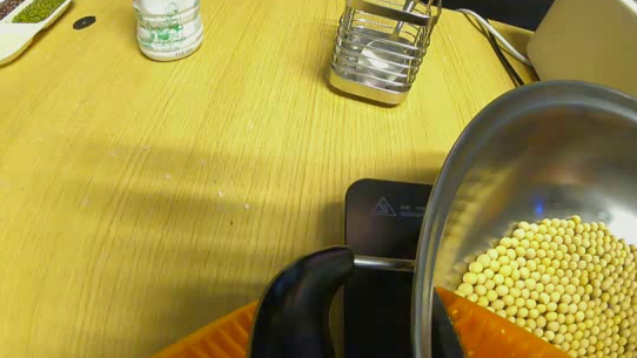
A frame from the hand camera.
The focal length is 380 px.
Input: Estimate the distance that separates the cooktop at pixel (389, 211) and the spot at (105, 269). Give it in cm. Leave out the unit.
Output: 17.9
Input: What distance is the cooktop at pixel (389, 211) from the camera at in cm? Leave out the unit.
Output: 19.5
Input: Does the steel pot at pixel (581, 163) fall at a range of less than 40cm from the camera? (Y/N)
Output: Y
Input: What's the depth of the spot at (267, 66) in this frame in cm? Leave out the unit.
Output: 33.8
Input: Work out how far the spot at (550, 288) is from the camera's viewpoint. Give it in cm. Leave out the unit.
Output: 17.4
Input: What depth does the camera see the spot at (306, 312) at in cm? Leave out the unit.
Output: 10.6
